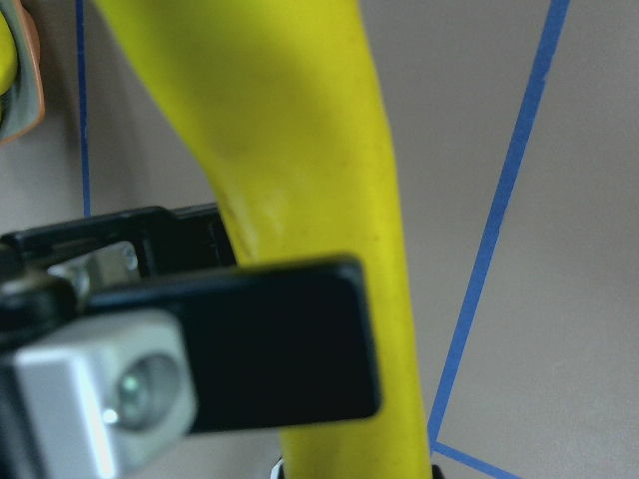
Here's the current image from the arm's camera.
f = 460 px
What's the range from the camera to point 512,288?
0.321 m
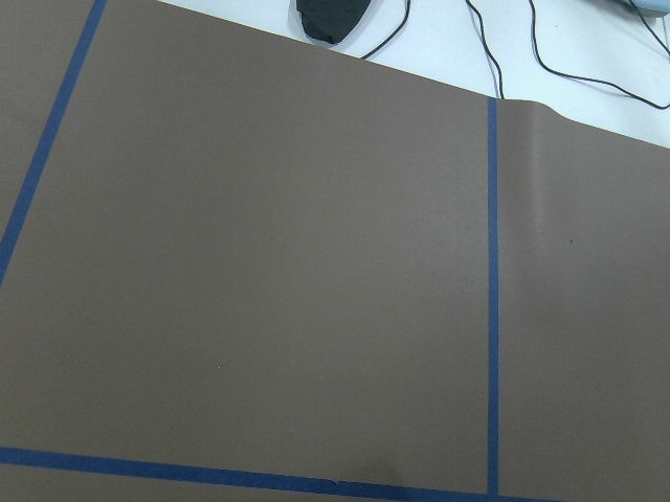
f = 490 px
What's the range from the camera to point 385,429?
0.389 m
